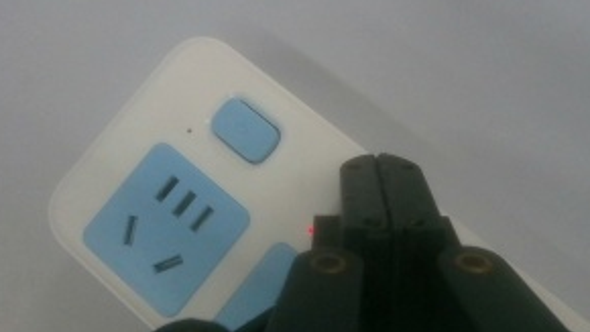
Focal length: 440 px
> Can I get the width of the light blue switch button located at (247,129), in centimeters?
1.2
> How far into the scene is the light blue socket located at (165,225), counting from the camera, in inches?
4.5
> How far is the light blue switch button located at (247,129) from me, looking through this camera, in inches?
4.6
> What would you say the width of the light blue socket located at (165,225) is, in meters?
0.034
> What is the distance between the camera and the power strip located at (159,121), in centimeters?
12.0
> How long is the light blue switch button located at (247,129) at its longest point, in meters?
0.018
